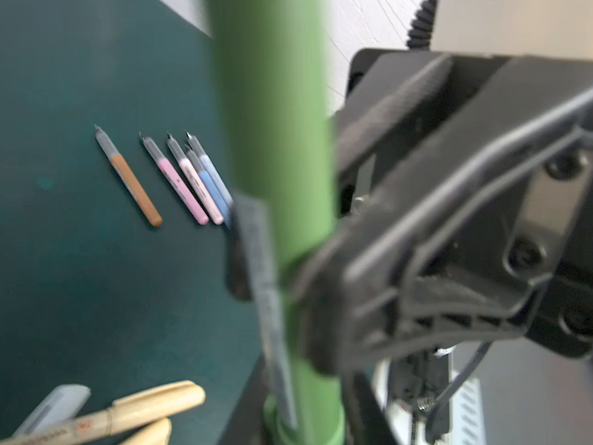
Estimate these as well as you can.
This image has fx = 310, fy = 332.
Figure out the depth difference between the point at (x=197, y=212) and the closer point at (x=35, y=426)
12.8 centimetres
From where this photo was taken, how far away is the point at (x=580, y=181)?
6.4 centimetres
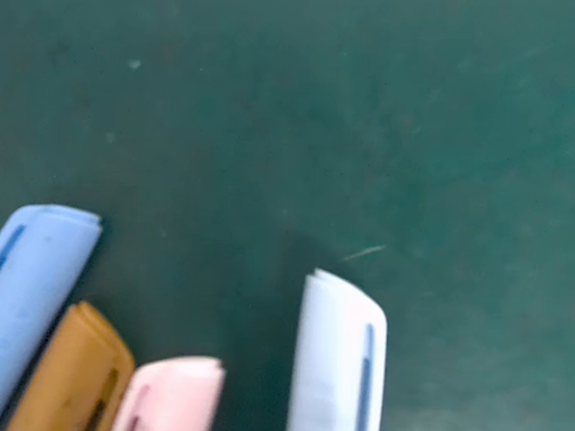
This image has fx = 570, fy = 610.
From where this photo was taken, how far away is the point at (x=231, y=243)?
12.1 centimetres
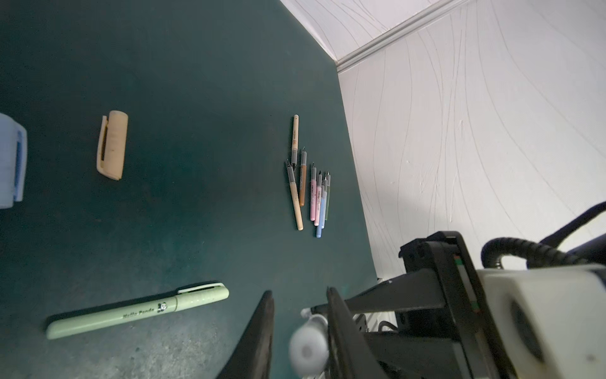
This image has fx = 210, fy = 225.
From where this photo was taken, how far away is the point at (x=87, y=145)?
18.0 centimetres
